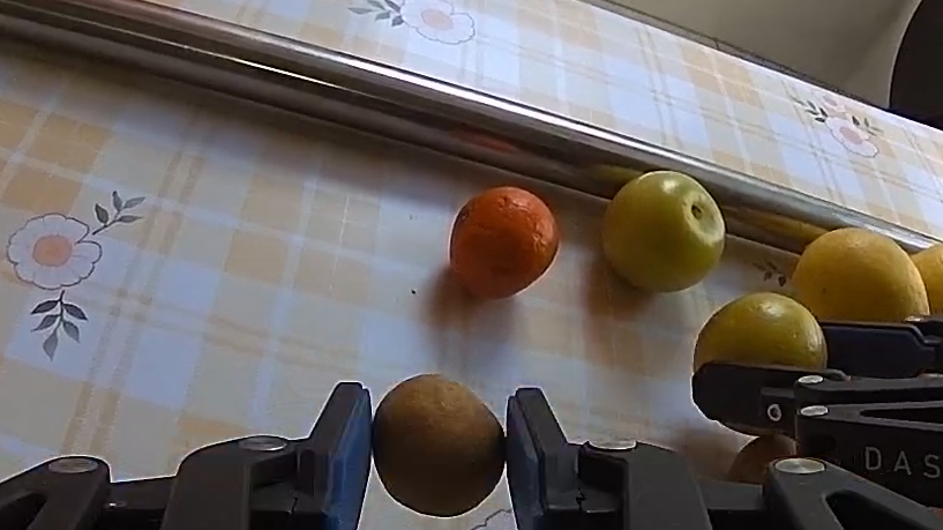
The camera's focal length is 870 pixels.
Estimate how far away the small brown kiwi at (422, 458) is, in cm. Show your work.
Physical size: about 2.1 cm
Opposite edges: (389, 492), (481, 400)
Size in pixels = sqrt((481 - 389)^2 + (492 - 400)^2) = 130 px
Depth = focal length * physical size / size in pixels = 870 * 2.1 / 130 = 14.1 cm
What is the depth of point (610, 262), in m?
0.329
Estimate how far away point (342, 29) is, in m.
0.397
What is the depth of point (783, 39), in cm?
157.4
